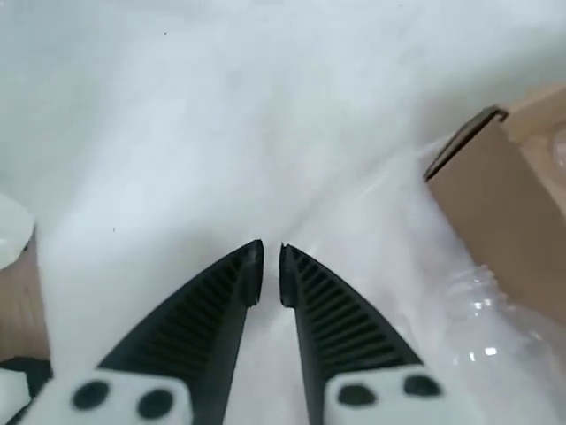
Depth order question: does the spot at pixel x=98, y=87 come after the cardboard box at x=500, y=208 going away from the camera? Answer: yes
